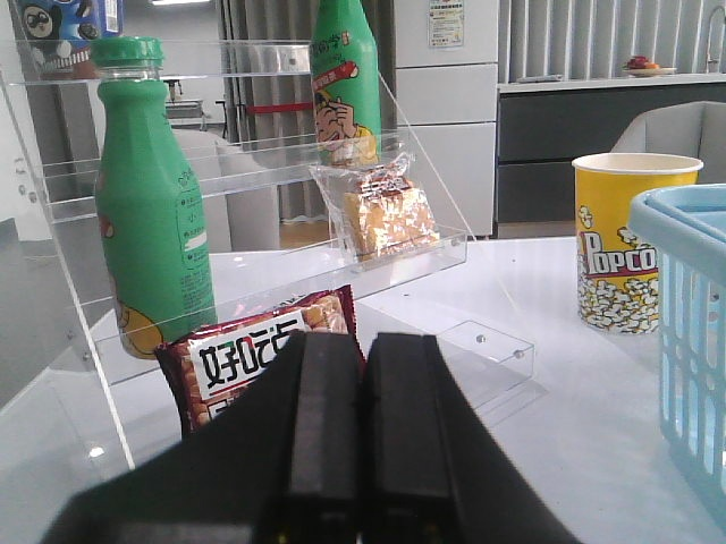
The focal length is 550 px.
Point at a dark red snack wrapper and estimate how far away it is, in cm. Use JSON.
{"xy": [212, 363], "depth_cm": 34.0}
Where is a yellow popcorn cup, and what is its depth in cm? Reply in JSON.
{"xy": [616, 265], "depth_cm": 57.0}
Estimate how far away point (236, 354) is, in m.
0.349
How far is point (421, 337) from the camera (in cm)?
11.2
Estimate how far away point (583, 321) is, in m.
0.627
